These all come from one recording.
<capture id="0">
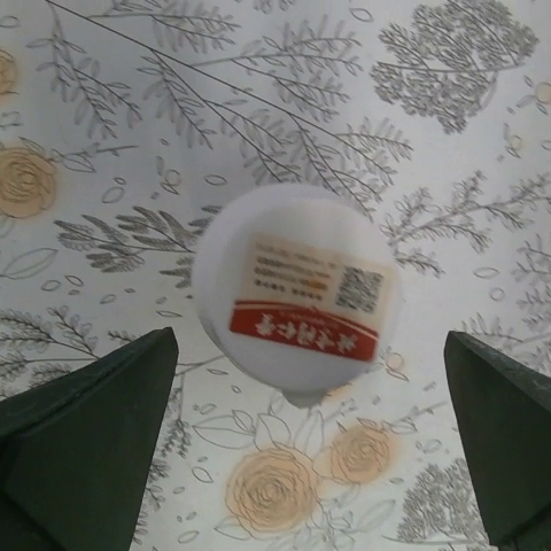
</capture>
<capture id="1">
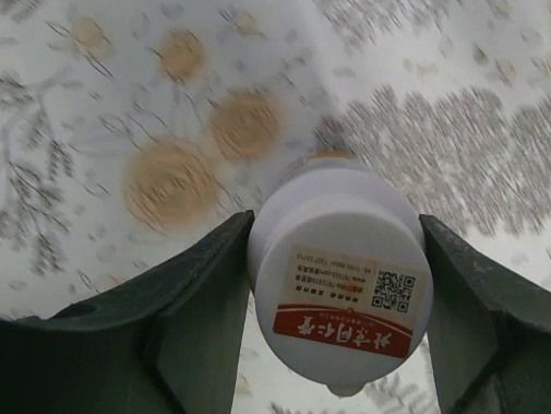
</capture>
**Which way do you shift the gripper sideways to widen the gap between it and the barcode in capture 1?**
Left.

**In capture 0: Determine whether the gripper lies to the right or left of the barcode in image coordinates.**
Left.

